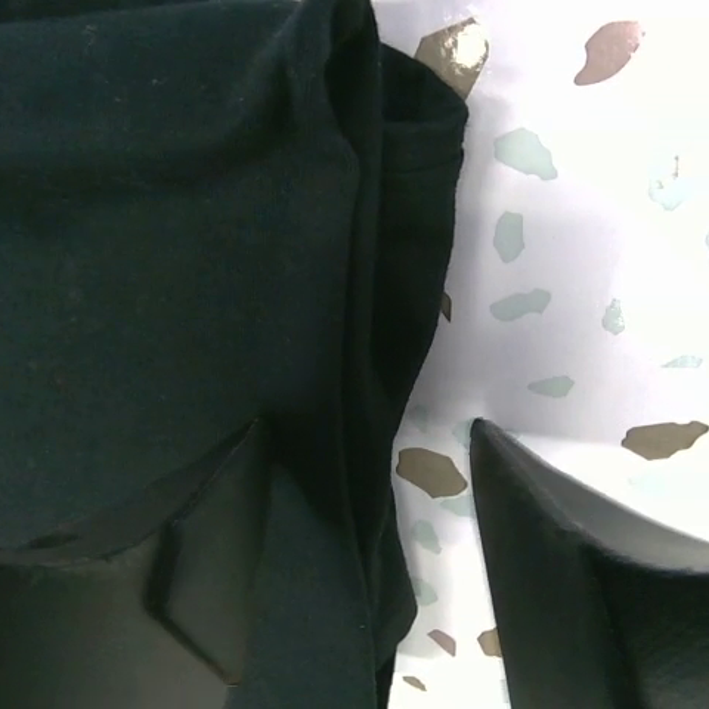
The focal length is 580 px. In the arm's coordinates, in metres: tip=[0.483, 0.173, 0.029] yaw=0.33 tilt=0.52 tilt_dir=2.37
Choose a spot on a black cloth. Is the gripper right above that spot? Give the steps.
Black cloth: at (172, 213)
Spot straight below the gripper: (369, 433)
Gap right in the image: about -0.040 m
Gap up in the image: about 0.056 m
Image right, in the arm's axes = (cos(yaw), sin(yaw)) = (cos(0.33), sin(0.33)) = (0.946, 0.324)
Image up, in the arm's axes = (-sin(yaw), cos(yaw)) = (-0.324, 0.946)
Move = gap right * image right + gap up * image up = -0.040 * (0.946, 0.324) + 0.056 * (-0.324, 0.946) = (-0.056, 0.040) m
Target = tip + move = (0.483, 0.173) + (-0.056, 0.040) = (0.427, 0.213) m
Length of the move = sqrt((-0.056)^2 + 0.040^2) = 0.069 m
Lined up (within 0.02 m)? 0.069 >= 0.02, so no
